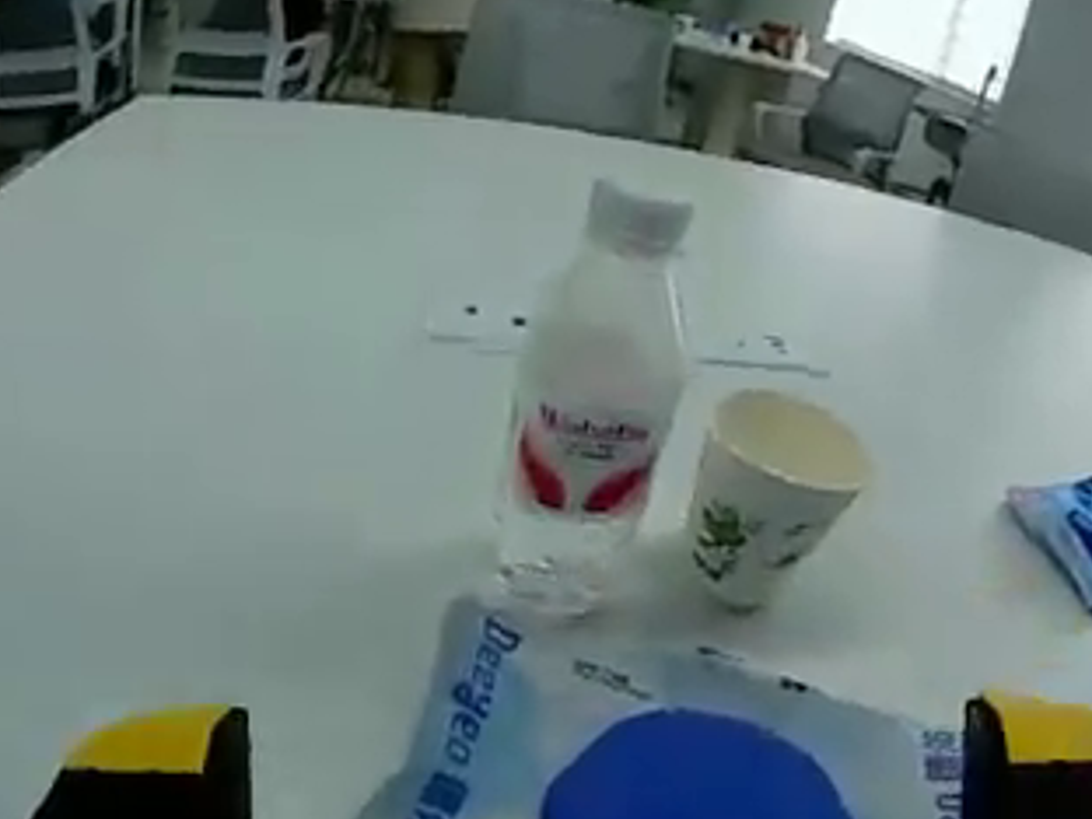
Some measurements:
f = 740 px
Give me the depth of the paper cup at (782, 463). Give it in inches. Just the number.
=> 11.8
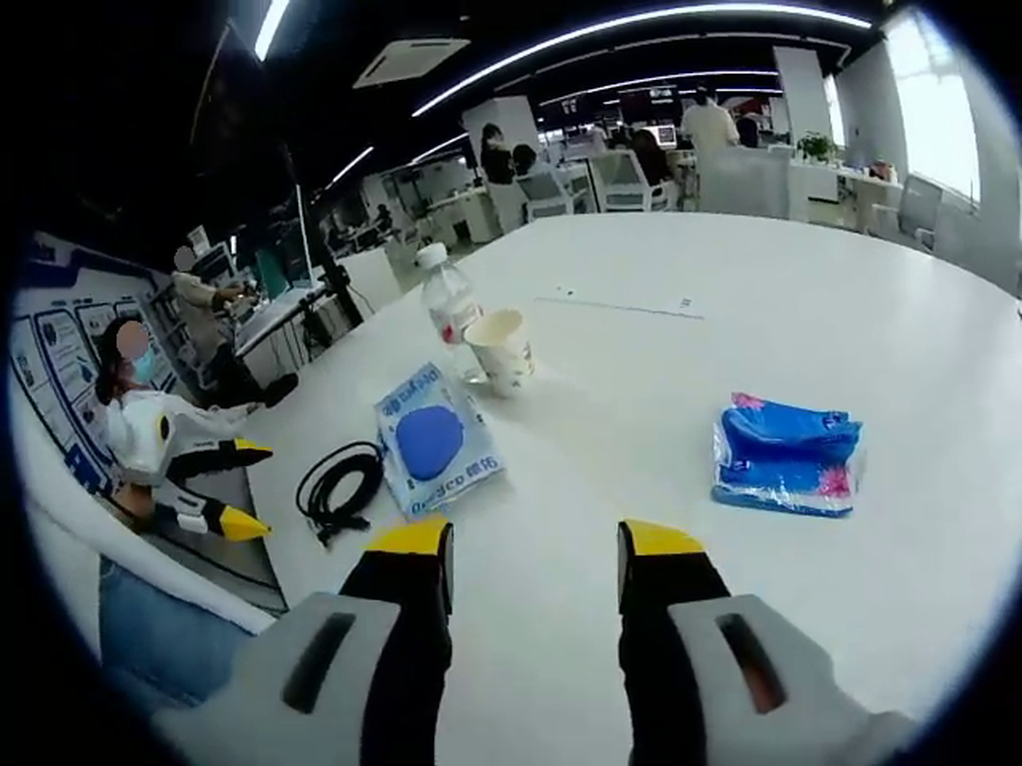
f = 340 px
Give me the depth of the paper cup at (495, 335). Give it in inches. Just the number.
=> 14.3
